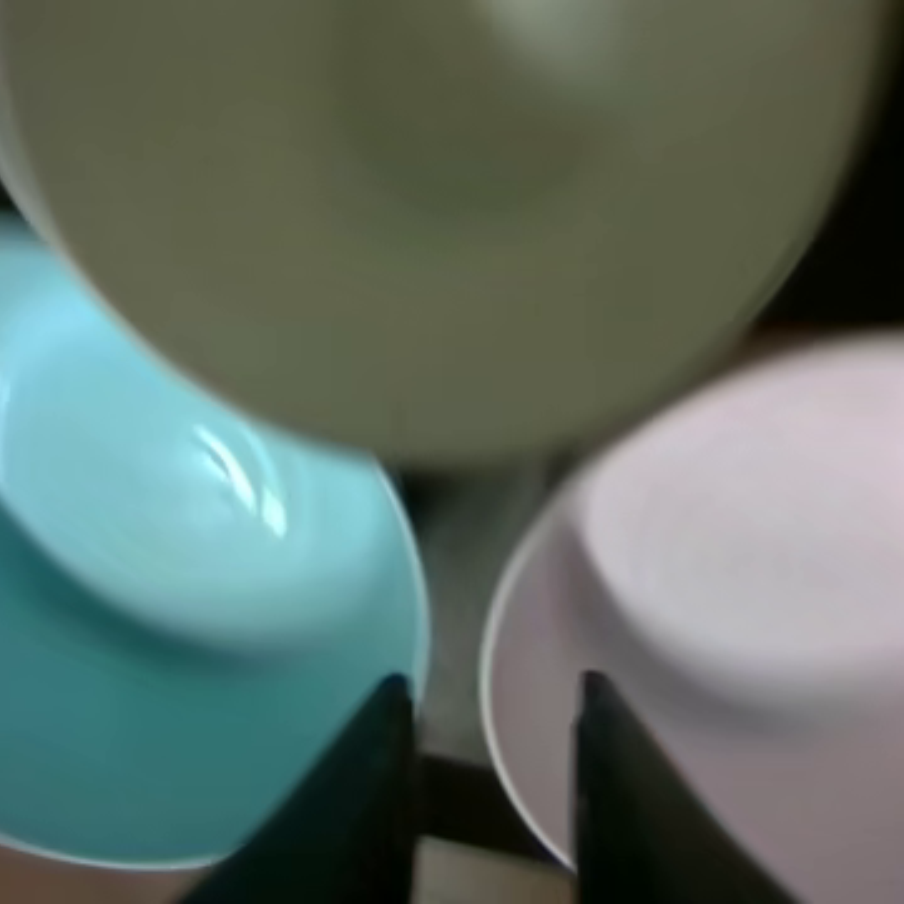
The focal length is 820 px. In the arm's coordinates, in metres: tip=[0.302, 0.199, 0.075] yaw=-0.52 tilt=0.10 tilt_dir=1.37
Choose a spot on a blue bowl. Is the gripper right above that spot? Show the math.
Blue bowl: pixel (109, 744)
Going straight down, the gripper lands at: (498, 481)
Gap right in the picture ≈ -0.084 m
Gap up in the picture ≈ -0.054 m
Picture right, in the arm's axes = (cos(yaw), sin(yaw)) = (cos(-0.52), sin(-0.52)) = (0.868, -0.497)
Picture up, in the arm's axes = (-sin(yaw), cos(yaw)) = (0.497, 0.868)
Move = gap right · picture right + gap up · picture up = -0.084 · (0.868, -0.497) + (-0.054) · (0.497, 0.868) = (-0.100, -0.005) m
Goal = tip + move = (0.302, 0.199) + (-0.100, -0.005) = (0.202, 0.194) m
Length of the move = √((-0.100)² + (-0.005)²) = 0.100 m
Lined up (within 0.02 m)? 0.100 ≥ 0.02, so no
